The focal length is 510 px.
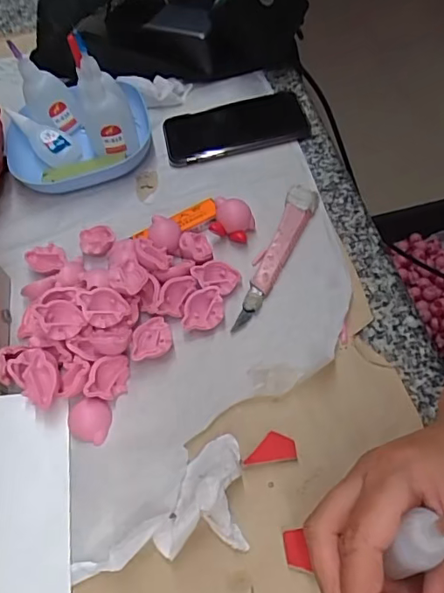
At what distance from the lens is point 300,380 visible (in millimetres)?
343

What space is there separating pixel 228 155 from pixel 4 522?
344 mm

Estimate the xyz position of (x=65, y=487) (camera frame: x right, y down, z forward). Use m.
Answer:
(-0.102, 0.124, 0.336)

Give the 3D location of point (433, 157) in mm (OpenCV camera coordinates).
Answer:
(453, -297, 1065)

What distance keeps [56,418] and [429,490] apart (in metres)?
0.241

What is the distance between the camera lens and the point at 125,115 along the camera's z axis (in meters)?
0.485

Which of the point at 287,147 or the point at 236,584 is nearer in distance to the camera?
the point at 236,584

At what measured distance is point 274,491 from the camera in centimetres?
31.5

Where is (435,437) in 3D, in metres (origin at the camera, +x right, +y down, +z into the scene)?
(0.107, 0.070, 0.253)

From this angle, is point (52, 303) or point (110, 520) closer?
point (110, 520)

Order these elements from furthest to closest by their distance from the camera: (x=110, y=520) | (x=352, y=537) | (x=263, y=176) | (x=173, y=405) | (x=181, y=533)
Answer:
(x=263, y=176) → (x=173, y=405) → (x=110, y=520) → (x=181, y=533) → (x=352, y=537)

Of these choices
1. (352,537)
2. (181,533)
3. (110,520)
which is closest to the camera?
(352,537)

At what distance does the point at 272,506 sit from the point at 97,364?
14.7cm

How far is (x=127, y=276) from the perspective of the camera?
1.271ft

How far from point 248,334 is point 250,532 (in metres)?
0.131

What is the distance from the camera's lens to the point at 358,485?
24.7 cm

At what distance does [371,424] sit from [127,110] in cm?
36.4

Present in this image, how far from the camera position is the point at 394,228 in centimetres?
118.9

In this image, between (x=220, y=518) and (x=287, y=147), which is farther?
(x=287, y=147)

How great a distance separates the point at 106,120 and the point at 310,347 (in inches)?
11.18

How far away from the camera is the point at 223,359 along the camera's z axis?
365mm

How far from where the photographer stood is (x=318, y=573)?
234 mm

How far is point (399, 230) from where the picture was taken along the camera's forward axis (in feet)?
3.919
